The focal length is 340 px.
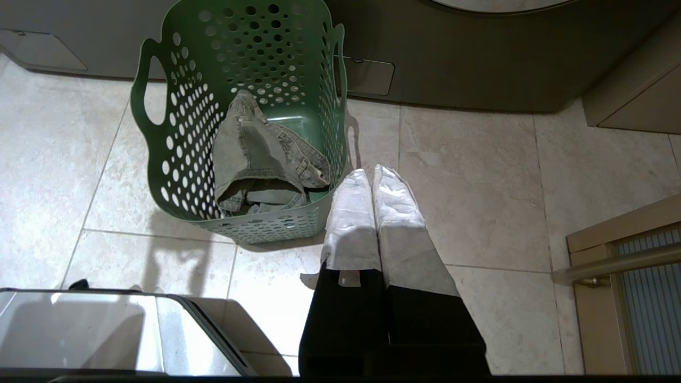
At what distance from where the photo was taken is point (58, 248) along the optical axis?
71.0cm

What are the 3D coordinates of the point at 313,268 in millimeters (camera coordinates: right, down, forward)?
(-57, 161, 707)

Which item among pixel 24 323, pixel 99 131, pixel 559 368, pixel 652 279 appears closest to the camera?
pixel 24 323

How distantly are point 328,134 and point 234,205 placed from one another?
225 millimetres

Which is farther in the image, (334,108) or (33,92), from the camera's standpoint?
(33,92)

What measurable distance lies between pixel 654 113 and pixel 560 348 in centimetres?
56.3

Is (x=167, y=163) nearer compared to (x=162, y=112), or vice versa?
(x=167, y=163)

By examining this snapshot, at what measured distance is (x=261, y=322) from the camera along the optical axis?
0.67m

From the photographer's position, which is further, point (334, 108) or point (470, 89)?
point (470, 89)

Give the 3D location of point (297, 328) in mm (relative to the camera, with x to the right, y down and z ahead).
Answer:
(-86, 272, 673)

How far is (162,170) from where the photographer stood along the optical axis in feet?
1.57

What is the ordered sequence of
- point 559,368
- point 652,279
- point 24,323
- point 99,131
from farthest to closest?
point 99,131 > point 559,368 > point 652,279 > point 24,323

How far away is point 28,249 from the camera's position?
2.327 ft

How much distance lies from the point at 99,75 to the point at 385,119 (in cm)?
71.9

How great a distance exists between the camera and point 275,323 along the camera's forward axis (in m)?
0.67

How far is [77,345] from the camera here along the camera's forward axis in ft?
1.40

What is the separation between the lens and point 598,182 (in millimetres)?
796

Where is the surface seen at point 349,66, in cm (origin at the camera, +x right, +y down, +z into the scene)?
(1.8, -26.5, 74.4)

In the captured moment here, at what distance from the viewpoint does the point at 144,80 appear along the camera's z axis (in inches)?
18.00

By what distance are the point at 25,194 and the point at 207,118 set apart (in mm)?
459

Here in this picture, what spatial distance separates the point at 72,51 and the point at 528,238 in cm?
108.4

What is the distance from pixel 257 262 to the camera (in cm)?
71.1

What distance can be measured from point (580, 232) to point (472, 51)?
1.429 ft
